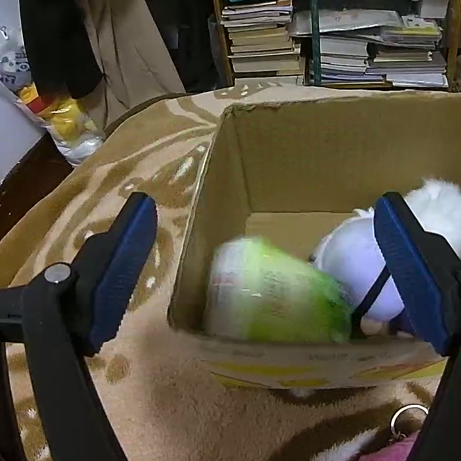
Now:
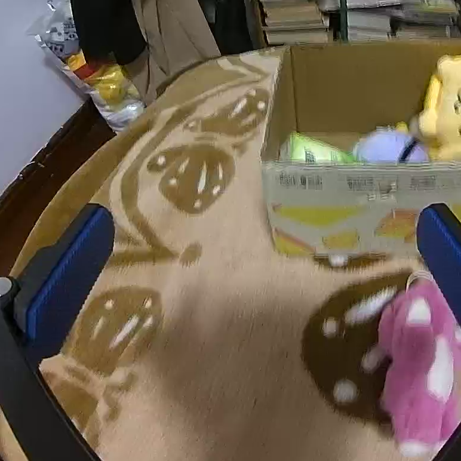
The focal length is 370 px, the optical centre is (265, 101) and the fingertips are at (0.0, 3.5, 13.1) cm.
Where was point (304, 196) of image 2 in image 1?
[242, 360]
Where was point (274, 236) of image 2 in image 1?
[213, 375]
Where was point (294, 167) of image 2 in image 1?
[219, 342]
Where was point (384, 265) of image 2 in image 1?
[363, 399]
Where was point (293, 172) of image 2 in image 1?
[220, 346]
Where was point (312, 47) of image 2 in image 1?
[263, 106]
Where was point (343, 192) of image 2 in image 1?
[299, 359]
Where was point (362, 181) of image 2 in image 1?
[326, 355]
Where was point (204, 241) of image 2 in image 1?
[132, 357]
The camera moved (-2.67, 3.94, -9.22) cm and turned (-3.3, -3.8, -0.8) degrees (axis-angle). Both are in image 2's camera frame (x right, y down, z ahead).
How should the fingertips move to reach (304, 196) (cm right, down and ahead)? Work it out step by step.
Same point in image 1: (242, 360)
Lens distortion: too large to triangulate
Depth ≈ 22.3 cm
Right of the camera ≈ 2.4 cm
Down from the camera ≈ 5.9 cm
From the fingertips = (right, down, depth) - fingertips = (2.4, 5.9, 22.3) - (0.0, 3.5, 13.1) = (2.4, 2.4, 9.2) cm
Between the fingers? no
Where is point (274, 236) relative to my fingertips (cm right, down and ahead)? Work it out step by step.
Same point in image 1: (213, 375)
Lens distortion: too large to triangulate
Depth ≈ 25.9 cm
Right of the camera ≈ 0.7 cm
Down from the camera ≈ 9.9 cm
From the fingertips = (right, down, depth) - fingertips = (0.7, 9.9, 25.9) - (0.0, 3.5, 13.1) = (0.7, 6.4, 12.8) cm
Between the fingers? no
